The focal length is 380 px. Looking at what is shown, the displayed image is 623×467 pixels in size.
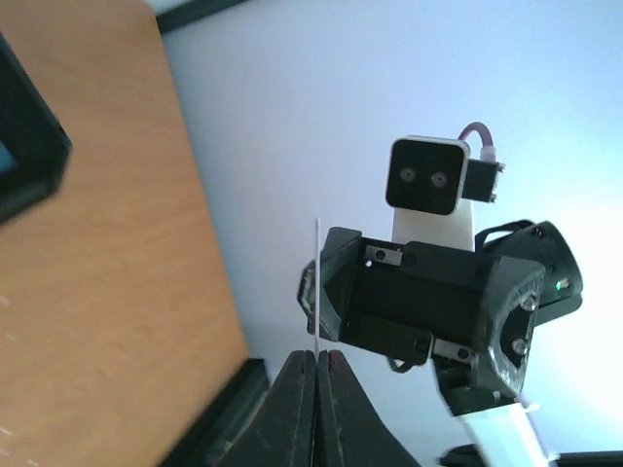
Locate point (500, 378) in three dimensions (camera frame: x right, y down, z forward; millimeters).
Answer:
(82, 61, 160)

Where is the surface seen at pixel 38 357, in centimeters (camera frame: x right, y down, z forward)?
(-26.0, 11.9, 36.3)

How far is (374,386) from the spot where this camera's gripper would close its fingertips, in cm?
74.7

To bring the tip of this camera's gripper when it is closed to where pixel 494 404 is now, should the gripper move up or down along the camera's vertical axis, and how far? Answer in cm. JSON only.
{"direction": "down", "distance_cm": 9.7}

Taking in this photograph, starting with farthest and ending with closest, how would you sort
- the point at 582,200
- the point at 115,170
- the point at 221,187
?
the point at 221,187, the point at 582,200, the point at 115,170

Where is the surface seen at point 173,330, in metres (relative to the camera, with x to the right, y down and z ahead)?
(-0.201, 0.143, 0.567)

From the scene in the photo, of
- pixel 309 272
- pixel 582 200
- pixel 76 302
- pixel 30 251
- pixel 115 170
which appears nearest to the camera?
pixel 309 272

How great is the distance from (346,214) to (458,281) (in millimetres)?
549

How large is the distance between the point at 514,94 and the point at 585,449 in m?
0.67

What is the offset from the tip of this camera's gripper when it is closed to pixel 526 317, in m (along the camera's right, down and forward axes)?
(0.105, 0.006, 0.089)

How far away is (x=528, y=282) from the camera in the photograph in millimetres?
171

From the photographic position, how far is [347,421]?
0.197 feet

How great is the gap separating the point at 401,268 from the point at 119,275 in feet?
1.32

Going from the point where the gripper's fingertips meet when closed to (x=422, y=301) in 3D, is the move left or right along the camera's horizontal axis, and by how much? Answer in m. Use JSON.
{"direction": "right", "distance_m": 0.064}

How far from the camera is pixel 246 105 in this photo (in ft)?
2.49

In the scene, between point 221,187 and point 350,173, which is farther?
point 221,187

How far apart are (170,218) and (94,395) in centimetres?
29.2

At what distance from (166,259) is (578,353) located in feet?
2.43

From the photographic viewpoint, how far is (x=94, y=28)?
0.55 metres

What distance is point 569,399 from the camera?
703 mm

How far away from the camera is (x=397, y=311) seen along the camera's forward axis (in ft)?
0.73

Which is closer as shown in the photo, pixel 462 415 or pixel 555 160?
pixel 462 415

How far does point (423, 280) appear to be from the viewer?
218 millimetres

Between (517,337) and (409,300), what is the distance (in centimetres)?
5.8

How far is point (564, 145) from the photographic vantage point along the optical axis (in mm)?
644

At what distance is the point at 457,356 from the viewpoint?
0.21 metres

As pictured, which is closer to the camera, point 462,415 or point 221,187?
point 462,415
